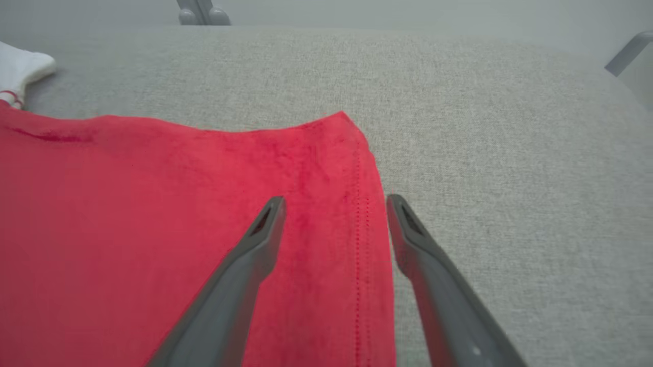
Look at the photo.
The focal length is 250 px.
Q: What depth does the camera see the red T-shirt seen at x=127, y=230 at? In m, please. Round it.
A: 0.13 m.
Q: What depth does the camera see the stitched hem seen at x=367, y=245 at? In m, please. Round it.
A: 0.12 m.
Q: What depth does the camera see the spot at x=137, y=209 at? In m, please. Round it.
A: 0.13 m.
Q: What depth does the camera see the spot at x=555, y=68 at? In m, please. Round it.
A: 0.22 m.
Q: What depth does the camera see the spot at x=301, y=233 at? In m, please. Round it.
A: 0.13 m.
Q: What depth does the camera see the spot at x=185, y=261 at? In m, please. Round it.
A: 0.12 m.
